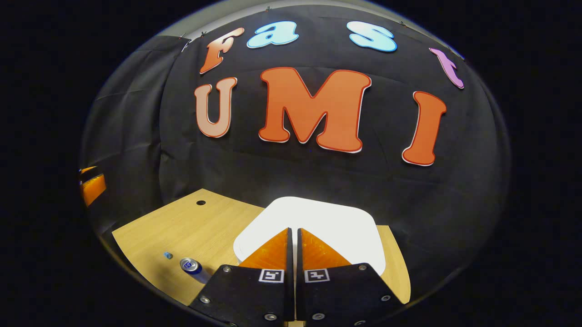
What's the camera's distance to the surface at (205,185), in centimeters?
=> 70.0 cm.
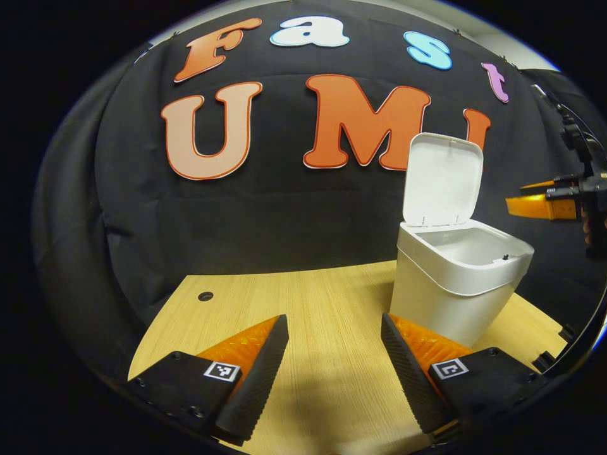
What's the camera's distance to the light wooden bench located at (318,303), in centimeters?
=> 53.4 cm.
